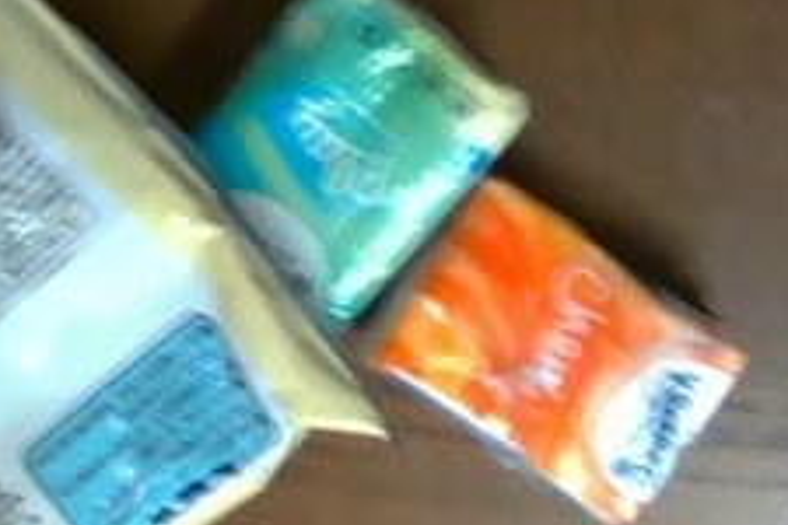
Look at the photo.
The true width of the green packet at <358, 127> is 0.053 m.
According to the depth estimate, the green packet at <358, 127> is 0.243 m from the camera.
